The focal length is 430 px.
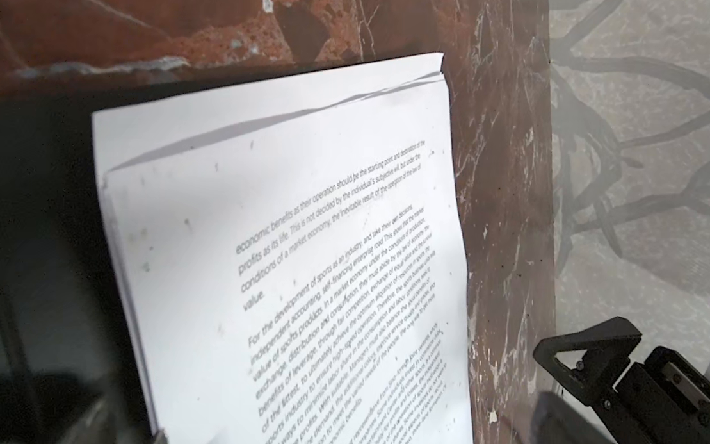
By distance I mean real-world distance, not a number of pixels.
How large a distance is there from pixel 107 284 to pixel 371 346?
0.425ft

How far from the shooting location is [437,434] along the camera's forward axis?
0.888 feet

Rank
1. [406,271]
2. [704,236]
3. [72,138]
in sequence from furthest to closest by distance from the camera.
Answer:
[704,236]
[406,271]
[72,138]

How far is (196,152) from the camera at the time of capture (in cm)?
10.6

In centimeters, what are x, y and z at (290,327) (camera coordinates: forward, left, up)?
(15.0, 2.3, -3.3)

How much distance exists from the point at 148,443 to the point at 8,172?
0.226 feet

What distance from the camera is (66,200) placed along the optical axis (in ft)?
0.286

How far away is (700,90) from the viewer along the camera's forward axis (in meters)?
0.651

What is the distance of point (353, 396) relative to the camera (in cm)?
19.0

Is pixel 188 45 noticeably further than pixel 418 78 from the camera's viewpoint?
No

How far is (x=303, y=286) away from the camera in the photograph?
155 millimetres

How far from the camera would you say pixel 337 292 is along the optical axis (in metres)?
0.177

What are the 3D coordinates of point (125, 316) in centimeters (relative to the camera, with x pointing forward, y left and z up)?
(9.5, 5.1, -1.9)

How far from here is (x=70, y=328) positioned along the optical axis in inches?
3.57

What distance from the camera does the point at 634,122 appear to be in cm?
69.7

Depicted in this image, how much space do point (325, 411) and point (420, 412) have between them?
0.314 ft

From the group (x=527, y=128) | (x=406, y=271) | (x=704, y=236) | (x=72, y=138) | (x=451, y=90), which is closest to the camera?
(x=72, y=138)

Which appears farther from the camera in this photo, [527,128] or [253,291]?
[527,128]

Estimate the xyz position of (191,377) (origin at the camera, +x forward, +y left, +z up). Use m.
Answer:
(0.112, 0.042, -0.036)

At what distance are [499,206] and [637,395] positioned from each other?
0.166m

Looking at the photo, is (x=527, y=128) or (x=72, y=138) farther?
(x=527, y=128)

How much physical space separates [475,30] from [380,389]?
0.873 feet

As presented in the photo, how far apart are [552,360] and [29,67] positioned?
340mm
